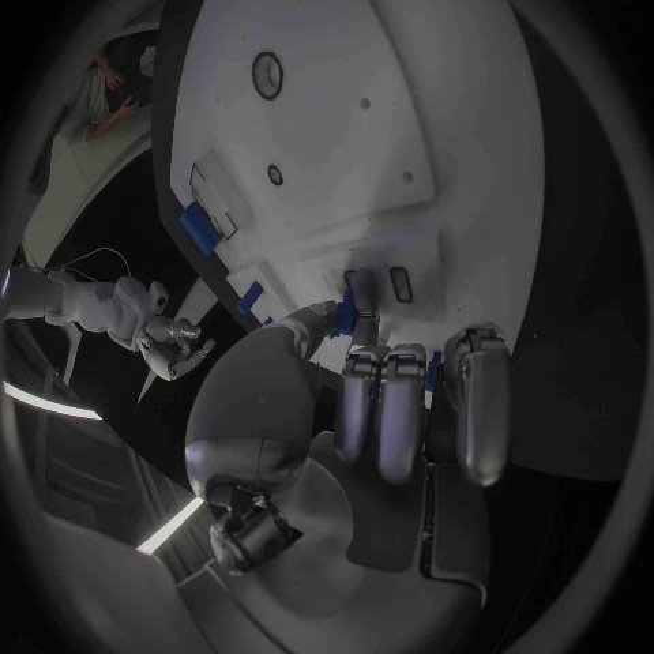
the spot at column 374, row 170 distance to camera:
7 centimeters.
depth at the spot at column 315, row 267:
15 centimeters.
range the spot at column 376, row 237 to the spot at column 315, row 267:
6 centimeters.
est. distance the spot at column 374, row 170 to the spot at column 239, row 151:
11 centimeters.
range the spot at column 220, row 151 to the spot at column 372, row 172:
14 centimeters.
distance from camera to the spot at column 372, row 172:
7 centimeters.
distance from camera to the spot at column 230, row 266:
28 centimeters.
